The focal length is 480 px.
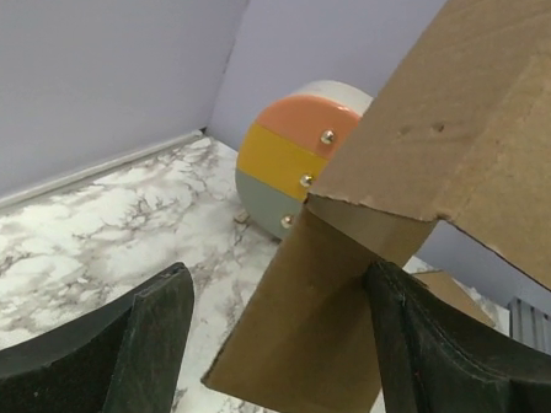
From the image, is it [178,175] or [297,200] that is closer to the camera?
[297,200]

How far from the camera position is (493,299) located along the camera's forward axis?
94.5cm

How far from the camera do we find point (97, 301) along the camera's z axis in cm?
56.7

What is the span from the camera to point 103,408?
84 millimetres

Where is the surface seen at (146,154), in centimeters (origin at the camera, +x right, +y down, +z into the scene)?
(-23.2, -9.4, 88.8)

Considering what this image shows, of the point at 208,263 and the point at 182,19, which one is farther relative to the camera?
the point at 182,19

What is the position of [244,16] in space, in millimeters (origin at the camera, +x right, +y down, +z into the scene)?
(-62, -382, 976)

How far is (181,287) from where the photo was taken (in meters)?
0.14

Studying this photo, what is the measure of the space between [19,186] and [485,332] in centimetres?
71.4

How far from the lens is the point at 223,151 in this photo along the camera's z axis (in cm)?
101.1

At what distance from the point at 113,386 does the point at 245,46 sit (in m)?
0.98

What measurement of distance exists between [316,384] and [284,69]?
2.923 ft

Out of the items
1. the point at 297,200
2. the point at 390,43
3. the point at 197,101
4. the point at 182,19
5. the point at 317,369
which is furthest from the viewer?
the point at 197,101

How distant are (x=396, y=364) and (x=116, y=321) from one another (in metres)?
0.06

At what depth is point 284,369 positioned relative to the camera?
5.78 inches

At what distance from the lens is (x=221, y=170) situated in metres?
0.94

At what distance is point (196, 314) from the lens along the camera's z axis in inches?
23.83

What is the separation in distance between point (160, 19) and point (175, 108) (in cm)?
20.8

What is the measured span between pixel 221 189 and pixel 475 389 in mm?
833

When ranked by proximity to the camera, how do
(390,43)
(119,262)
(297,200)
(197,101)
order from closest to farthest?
(119,262) → (297,200) → (390,43) → (197,101)

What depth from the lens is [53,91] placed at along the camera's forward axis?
2.134 feet

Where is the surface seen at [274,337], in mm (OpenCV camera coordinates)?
(0, 40, 146)

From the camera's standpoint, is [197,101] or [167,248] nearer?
[167,248]
